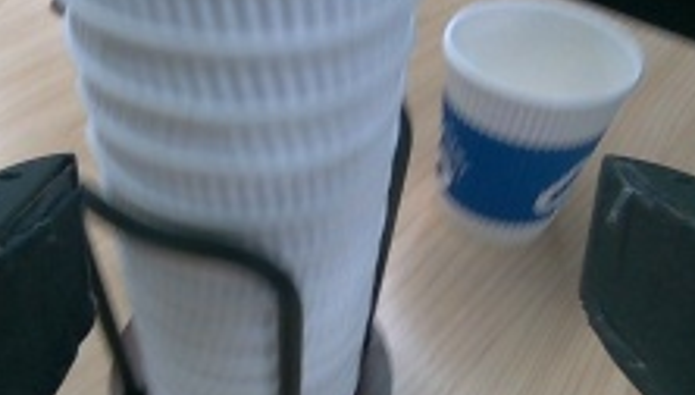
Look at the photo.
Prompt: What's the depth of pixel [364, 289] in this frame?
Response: 20.0 cm

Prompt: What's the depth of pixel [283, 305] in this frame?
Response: 15.9 cm

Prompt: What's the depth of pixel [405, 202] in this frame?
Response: 34.7 cm

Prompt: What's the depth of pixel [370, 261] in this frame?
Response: 19.2 cm

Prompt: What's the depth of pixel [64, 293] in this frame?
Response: 9.1 cm

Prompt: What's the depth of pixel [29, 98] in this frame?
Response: 38.6 cm

